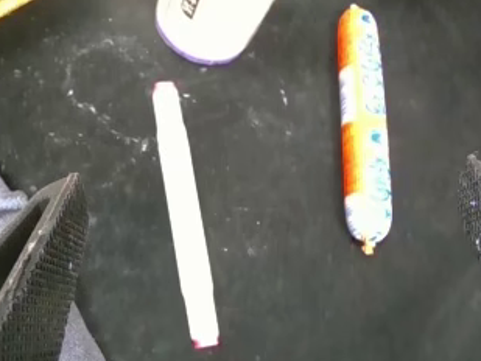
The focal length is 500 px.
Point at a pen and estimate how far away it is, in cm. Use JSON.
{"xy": [184, 210], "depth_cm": 27.9}
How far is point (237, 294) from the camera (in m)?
0.28
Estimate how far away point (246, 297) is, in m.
0.28
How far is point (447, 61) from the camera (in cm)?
39.2
